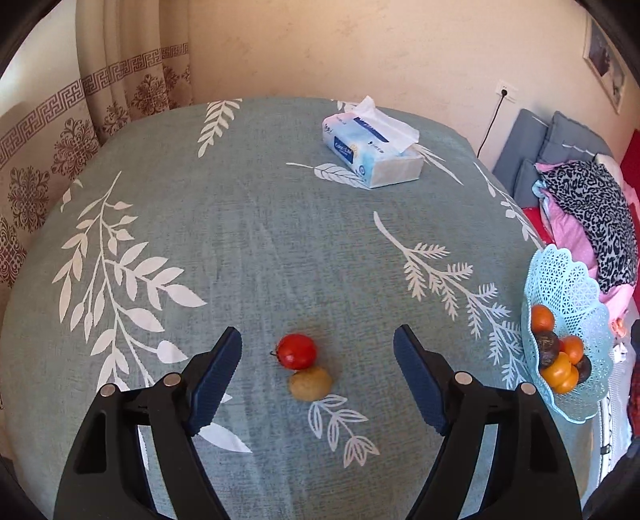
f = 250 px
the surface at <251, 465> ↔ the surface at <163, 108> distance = 31.2 inches
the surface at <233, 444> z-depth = 5.1 inches
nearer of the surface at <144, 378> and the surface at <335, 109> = the surface at <144, 378>
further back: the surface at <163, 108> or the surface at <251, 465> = the surface at <163, 108>
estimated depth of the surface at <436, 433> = 5.6 inches
